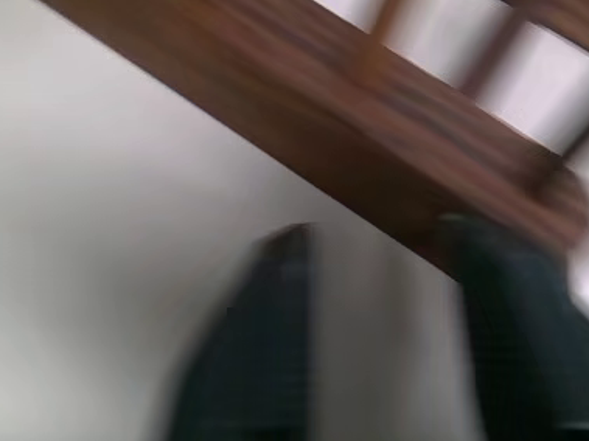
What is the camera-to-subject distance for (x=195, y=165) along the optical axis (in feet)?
0.394

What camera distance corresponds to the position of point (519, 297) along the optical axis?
0.233ft

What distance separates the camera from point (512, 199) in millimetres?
102

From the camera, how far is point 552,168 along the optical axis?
10.4 cm

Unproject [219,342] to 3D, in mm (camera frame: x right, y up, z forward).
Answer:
(-8, -14, 70)

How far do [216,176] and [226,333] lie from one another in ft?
0.176

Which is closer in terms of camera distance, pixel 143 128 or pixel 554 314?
pixel 554 314

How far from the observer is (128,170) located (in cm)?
11.5

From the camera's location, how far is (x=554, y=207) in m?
0.103

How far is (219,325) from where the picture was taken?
73mm

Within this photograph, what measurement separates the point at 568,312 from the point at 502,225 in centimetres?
3.0

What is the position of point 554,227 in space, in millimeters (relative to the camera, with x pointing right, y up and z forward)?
(43, -1, 101)

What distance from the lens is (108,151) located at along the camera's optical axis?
0.383 ft

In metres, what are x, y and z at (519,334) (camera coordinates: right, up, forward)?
(0.026, -0.013, 0.069)

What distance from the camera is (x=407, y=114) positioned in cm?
11.0

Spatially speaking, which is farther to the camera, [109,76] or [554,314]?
[109,76]

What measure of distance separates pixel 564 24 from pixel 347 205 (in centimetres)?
10.4

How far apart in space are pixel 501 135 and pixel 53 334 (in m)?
0.082

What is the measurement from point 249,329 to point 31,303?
0.043m

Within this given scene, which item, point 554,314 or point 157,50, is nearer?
point 554,314

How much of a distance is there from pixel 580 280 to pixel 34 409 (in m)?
0.101
